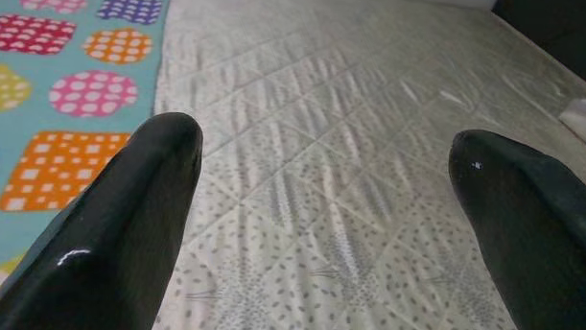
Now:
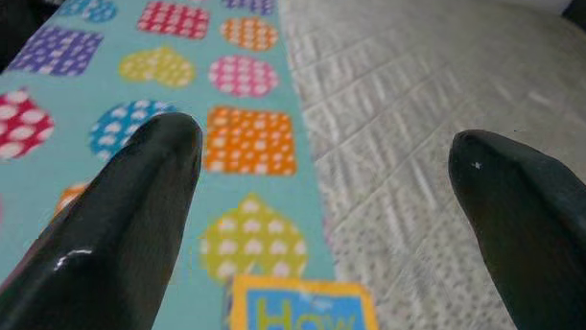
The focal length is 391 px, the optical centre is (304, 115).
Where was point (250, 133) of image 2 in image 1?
[77, 160]
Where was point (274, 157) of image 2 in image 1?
hidden
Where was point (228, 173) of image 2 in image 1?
[28, 211]
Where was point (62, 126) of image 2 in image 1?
out of view
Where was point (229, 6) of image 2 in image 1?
[105, 16]
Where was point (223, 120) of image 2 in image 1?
[47, 146]
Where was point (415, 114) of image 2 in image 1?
[297, 124]
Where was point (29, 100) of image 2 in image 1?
out of view
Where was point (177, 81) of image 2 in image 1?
[5, 103]
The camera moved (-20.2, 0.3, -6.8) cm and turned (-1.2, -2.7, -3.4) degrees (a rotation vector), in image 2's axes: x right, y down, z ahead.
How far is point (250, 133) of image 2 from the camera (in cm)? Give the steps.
Same point in image 1: (77, 160)
Lens distortion: small
With the camera's turn undone = (77, 160) rotated by (1.2, 2.7, 3.4) degrees = (99, 138)
Disparity in x = 99 - 250 = -151 px
Pixels from centre = 99 - 304 = -205 px
Depth = (focal length * move right - pixels from centre * move ahead) / disparity = (391 * (-20.2) - (-205) * (-6.8)) / (-151) = (-7898.2 - 1394) / (-151) = -9292.2 / (-151) = 61.5 cm
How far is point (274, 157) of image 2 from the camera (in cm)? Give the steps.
Same point in image 1: hidden, so can't triangulate
Depth ≈ 58.8 cm
